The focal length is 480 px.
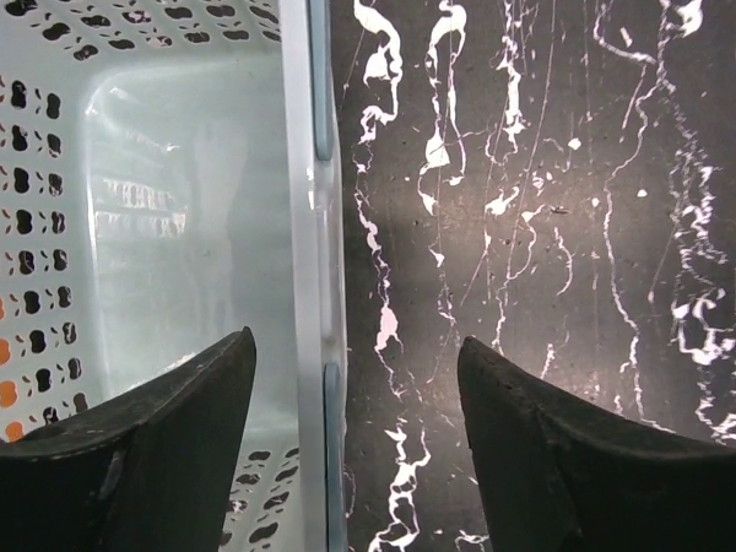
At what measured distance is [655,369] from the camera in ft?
0.948

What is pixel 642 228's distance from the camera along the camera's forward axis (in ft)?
0.927

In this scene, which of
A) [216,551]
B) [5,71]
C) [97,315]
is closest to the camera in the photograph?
[216,551]

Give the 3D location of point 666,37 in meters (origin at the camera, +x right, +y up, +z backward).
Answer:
(0.169, 0.135, -0.273)

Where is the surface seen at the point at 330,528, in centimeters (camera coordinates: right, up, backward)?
(-1.0, -7.0, -13.2)

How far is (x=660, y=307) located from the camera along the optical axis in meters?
0.286

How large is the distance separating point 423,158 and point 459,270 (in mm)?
70

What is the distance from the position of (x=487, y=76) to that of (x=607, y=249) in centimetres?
12.4

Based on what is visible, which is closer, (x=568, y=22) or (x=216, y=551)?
(x=216, y=551)

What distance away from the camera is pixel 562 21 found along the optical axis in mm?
276

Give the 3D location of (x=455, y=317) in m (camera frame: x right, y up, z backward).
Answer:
(0.053, -0.025, -0.295)

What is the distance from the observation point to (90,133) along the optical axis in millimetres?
292

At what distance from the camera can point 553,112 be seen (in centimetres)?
28.1

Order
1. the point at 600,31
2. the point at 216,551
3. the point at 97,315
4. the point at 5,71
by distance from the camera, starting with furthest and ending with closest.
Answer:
the point at 97,315 > the point at 600,31 > the point at 5,71 > the point at 216,551

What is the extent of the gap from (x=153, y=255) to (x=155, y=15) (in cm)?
13.6

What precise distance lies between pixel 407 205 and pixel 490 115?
0.070 m

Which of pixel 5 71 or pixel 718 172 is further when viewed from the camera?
pixel 718 172

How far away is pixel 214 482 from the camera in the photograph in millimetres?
107

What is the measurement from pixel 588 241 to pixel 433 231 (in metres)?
0.091

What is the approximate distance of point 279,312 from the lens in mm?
298

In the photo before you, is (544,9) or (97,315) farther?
(97,315)

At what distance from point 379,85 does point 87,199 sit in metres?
0.194

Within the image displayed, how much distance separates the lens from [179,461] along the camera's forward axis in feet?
0.285
